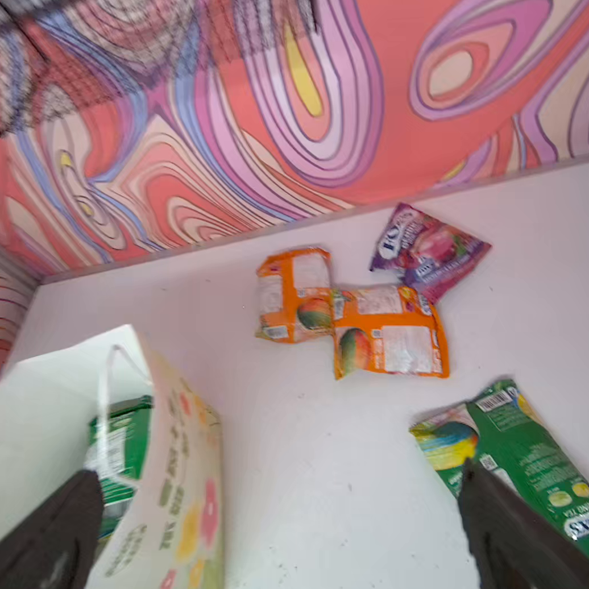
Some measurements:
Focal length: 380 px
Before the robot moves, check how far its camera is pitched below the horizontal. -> 53 deg
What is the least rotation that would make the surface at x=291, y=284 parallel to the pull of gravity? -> 80 deg
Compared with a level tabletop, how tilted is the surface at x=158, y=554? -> 90 deg
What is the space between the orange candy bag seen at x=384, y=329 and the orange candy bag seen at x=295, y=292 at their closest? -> 1.4 cm
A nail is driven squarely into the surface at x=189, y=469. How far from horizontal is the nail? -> 10 deg
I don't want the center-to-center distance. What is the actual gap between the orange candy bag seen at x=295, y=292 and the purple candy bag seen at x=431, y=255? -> 6.2 cm
